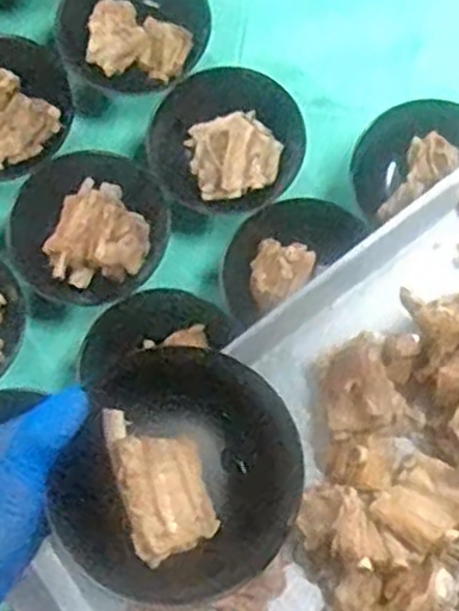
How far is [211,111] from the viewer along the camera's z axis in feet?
2.510

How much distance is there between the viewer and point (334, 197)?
29.58 inches

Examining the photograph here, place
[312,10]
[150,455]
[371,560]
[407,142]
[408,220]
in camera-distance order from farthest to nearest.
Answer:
[312,10]
[407,142]
[408,220]
[371,560]
[150,455]

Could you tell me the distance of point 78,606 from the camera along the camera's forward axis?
577mm

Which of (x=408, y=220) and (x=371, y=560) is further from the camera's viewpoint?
(x=408, y=220)

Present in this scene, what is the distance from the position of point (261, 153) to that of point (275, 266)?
0.357 feet

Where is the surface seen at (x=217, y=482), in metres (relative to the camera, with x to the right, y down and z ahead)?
(-0.007, 0.107, 0.496)

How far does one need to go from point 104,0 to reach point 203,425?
1.552 feet

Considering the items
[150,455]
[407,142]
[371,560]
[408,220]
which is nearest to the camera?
[150,455]

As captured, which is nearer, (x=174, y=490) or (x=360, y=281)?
(x=174, y=490)

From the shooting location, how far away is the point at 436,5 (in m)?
0.805

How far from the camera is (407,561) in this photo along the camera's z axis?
1.766 feet

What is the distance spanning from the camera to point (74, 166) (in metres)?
0.765

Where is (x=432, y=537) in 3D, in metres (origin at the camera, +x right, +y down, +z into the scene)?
(0.134, 0.153, 0.528)

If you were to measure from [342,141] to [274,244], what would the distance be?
12.7 cm

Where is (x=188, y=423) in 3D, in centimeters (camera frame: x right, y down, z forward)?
(-2.4, 7.1, 49.8)

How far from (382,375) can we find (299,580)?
0.156 metres

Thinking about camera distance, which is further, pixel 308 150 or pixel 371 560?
pixel 308 150

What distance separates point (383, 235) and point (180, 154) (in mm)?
242

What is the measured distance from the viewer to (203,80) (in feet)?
2.483

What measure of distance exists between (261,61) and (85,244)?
0.249 m

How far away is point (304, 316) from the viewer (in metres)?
0.613

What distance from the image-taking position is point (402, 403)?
581 mm
